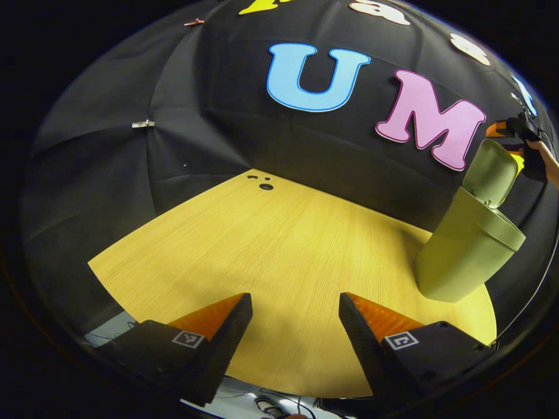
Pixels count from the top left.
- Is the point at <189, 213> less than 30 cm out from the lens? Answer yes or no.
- No
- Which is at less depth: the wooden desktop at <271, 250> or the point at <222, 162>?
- The wooden desktop at <271, 250>
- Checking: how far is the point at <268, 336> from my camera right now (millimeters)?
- 228 mm
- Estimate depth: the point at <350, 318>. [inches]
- 4.3 in
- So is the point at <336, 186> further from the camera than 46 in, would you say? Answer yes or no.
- No
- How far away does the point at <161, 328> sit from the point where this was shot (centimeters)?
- 7.1 cm
